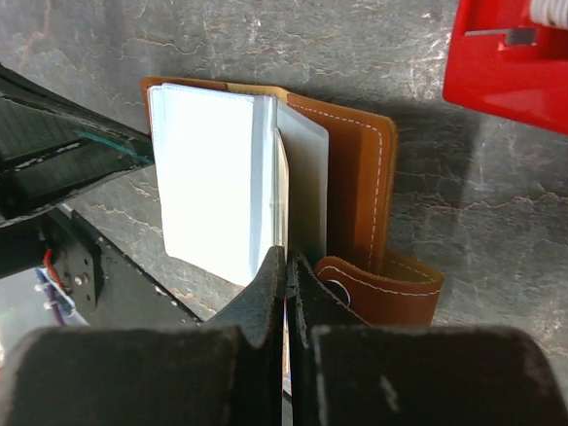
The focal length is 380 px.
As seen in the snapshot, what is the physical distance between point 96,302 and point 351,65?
0.308m

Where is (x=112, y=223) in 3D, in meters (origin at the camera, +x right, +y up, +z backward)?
(-0.131, -0.008, -0.292)

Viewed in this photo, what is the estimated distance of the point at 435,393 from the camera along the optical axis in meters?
0.031

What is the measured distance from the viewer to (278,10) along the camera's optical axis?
0.495ft

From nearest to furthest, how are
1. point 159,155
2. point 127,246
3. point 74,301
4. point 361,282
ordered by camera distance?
point 361,282, point 159,155, point 127,246, point 74,301

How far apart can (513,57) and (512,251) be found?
0.076 meters

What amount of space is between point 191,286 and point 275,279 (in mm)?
153

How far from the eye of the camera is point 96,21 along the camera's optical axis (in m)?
0.231

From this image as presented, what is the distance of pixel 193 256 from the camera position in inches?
7.98

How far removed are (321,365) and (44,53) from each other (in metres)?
0.337

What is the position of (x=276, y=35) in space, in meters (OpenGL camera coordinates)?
(-0.003, 0.072, -0.155)

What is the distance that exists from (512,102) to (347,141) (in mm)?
62

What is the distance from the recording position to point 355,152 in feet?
0.403

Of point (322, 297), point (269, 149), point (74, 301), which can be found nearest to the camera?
point (322, 297)

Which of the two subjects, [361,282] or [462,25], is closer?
[462,25]

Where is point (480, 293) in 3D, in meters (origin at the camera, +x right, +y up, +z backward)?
(0.069, -0.028, -0.132)

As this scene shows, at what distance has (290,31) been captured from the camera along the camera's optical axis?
0.150 metres

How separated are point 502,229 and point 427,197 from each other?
0.085 ft

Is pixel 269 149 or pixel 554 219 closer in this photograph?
pixel 554 219

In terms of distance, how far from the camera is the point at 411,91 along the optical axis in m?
0.128

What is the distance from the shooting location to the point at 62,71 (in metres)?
0.274

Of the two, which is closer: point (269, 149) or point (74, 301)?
point (269, 149)

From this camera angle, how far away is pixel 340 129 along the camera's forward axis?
12.6cm
